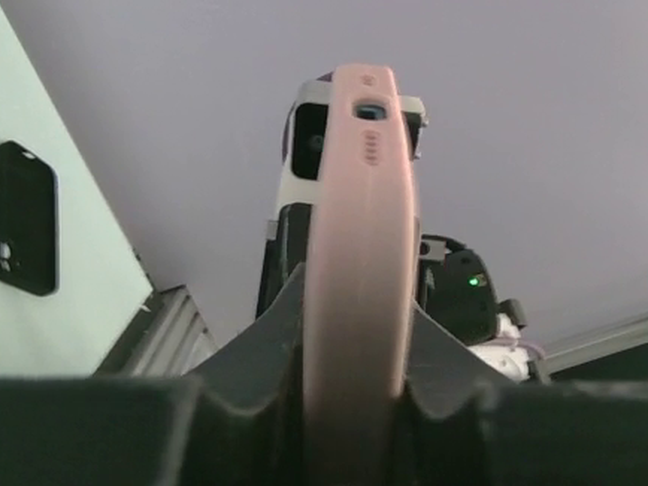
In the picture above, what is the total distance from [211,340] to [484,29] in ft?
1.94

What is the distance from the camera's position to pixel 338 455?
0.08 metres

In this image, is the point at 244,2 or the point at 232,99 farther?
the point at 232,99

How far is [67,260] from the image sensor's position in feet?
2.07

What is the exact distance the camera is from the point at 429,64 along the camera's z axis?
73.4 cm

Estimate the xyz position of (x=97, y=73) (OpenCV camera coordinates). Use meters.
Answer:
(-0.292, -0.219, 0.752)

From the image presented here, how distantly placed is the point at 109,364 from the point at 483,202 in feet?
1.69

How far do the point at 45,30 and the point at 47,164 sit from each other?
214mm

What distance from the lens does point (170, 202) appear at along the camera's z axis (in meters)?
0.82

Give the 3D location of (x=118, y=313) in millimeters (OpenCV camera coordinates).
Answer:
(-236, 81, 690)

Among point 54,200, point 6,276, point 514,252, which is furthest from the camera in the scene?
point 514,252

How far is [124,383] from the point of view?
36 millimetres

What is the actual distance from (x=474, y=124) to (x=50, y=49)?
554 mm

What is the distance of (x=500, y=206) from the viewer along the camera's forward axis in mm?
806

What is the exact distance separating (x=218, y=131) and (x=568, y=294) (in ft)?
1.83

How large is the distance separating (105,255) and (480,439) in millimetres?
723

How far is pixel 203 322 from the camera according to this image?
2.937 feet

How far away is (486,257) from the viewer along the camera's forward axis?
32.89 inches

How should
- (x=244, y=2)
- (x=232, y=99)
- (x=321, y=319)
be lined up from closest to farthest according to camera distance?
(x=321, y=319) < (x=244, y=2) < (x=232, y=99)

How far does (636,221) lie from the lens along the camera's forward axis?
807mm

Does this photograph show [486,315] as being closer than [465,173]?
Yes

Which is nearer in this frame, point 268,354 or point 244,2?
point 268,354

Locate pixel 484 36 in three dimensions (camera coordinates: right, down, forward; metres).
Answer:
(0.205, -0.264, 0.718)
